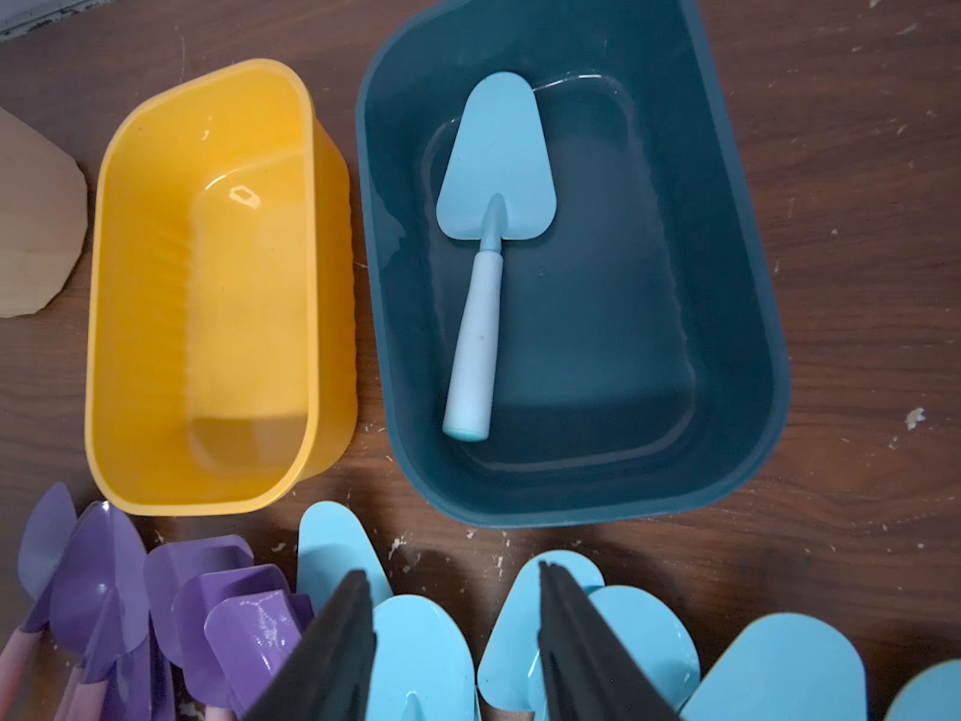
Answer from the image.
Q1. If this image loads line by line from the top down, which of the pink handle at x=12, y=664 or the purple shovel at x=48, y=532 appears on screen first?
A1. the purple shovel

Q2. Relative to the purple shovel, is a leftward gripper move in the camera view a move away from or toward it?
A2. toward

Q3. Rotating the picture 90 degrees counterclockwise, which would sit farther right, the purple shovel or the pink handle?
A3. the pink handle

